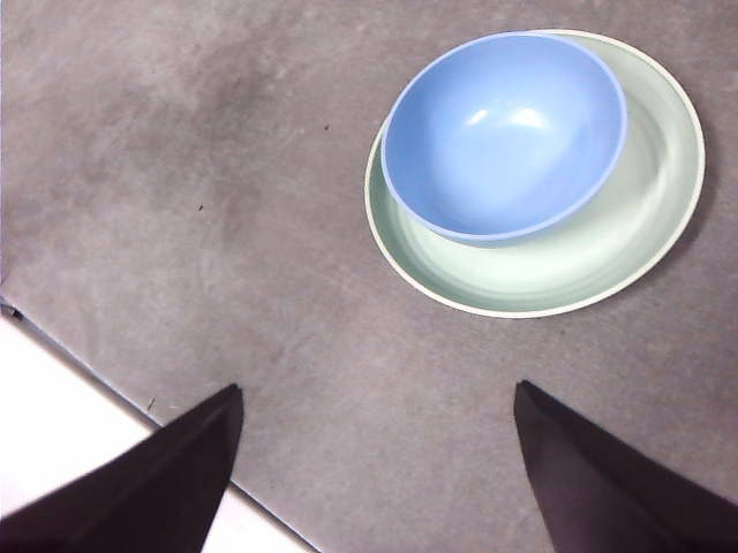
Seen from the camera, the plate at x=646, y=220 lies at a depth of 11.8 in.
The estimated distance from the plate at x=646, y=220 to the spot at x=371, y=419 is 7.9 in.
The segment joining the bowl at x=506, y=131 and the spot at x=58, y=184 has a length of 16.3 in.
